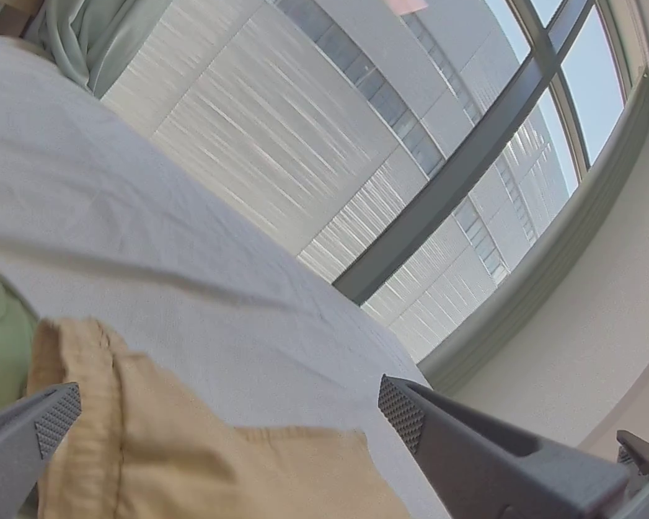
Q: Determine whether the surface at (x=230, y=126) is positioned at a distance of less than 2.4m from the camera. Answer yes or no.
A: yes
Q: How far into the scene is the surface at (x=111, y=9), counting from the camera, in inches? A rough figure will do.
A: around 23in
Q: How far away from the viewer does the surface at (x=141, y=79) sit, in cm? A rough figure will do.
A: around 89cm
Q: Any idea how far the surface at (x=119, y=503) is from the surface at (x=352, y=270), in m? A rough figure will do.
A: around 1.50m
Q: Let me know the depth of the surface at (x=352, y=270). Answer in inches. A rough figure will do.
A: around 62in
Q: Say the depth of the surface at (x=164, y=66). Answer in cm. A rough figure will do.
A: around 91cm
